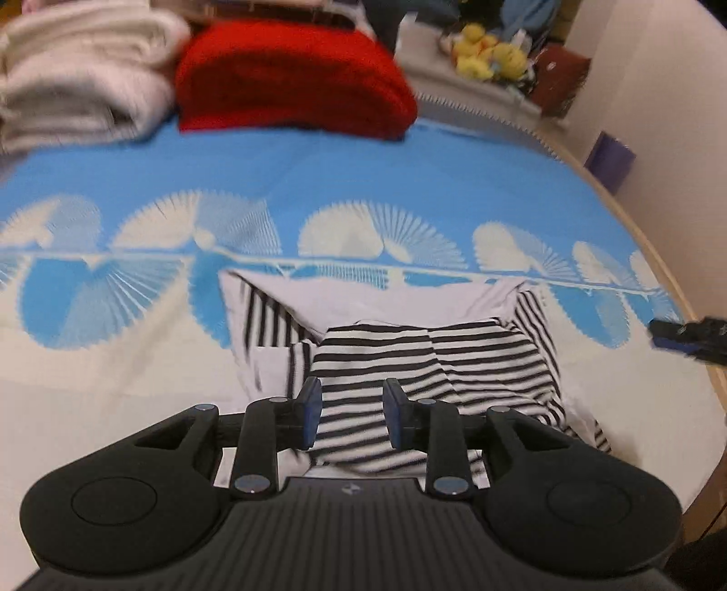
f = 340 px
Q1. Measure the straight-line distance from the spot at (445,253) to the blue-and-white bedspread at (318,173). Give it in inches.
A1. 11.3

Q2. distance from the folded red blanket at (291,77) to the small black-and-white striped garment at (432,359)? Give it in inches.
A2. 24.1

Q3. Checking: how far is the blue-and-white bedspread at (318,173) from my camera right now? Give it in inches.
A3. 24.2

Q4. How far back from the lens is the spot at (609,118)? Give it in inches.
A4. 40.9

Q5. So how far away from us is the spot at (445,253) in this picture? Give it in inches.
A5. 21.5

